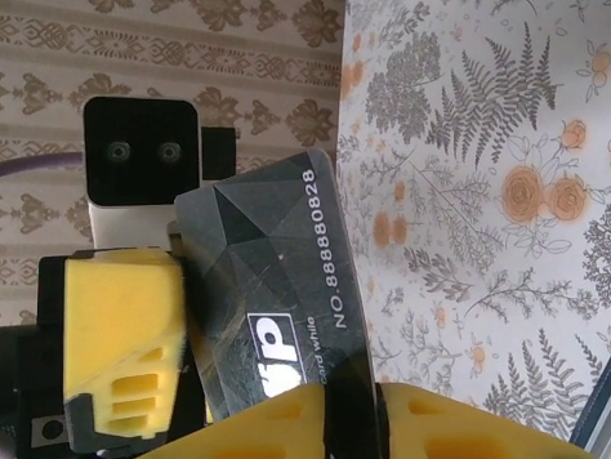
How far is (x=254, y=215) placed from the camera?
0.10m

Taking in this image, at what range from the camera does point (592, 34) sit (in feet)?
0.92

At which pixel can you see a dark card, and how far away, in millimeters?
(263, 280), 99 millimeters

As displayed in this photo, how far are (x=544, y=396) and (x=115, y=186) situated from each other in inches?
11.31

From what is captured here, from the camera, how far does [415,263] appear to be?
0.47 meters

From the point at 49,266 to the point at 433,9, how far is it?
0.40m

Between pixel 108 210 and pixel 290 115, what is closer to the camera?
pixel 108 210

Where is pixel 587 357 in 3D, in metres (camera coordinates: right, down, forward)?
(0.167, 0.076, 0.286)

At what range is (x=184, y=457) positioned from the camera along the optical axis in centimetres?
6.8

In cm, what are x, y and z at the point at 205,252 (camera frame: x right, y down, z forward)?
(-2.1, 0.5, 11.1)

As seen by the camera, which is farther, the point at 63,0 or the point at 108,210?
the point at 63,0

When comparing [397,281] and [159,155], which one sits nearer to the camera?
[159,155]

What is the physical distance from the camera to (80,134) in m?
0.63

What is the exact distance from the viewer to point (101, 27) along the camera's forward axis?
624mm

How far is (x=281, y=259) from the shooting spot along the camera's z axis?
0.09m

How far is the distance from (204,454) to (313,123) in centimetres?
68.0

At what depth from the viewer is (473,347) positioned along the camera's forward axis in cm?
38.8
